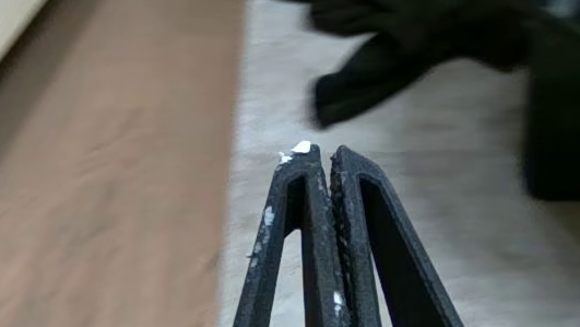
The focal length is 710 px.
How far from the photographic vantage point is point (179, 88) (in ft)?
4.629

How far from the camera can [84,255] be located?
1054mm

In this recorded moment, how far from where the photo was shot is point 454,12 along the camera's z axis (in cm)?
150.2

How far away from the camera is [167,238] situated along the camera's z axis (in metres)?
1.078

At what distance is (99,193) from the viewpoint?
1165 mm

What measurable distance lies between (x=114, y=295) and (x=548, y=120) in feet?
2.177

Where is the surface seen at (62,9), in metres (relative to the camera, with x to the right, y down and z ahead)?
(-0.539, -0.357, 1.677)

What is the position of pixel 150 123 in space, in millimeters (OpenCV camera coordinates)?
(-265, -73, 1323)

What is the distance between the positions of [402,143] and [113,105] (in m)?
0.547

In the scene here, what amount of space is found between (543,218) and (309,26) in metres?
0.714

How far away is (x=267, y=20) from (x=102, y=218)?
69.7cm

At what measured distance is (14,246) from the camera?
1.067m

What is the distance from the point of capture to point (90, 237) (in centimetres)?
108.4

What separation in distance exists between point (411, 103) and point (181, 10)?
62.0cm

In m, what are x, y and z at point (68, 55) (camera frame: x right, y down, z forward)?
(-0.476, -0.226, 1.513)

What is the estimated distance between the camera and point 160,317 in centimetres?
96.0

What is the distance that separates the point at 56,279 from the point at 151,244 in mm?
146

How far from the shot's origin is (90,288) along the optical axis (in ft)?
3.286

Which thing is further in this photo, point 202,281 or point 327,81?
point 327,81

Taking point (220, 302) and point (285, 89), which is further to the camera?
point (285, 89)

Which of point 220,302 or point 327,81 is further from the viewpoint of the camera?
point 327,81
